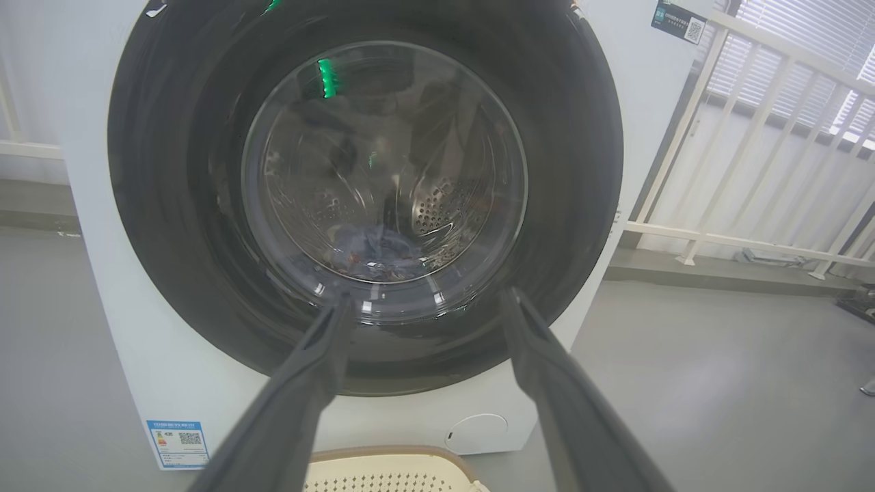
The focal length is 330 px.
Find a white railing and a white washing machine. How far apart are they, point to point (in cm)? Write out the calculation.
White railing: at (715, 229), depth ≈ 161.3 cm
White washing machine: at (372, 147), depth ≈ 34.6 cm
Difference in the image plane ≈ 144.2 cm
Depth difference = 161.3 − 34.6 = 126.7 cm
Straight-line distance = √(difference in the image plane² + depth difference²) = √(144.2² + 126.7²) = 192.0 cm
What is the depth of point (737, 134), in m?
1.44
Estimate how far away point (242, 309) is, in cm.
34.2
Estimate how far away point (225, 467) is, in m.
0.05
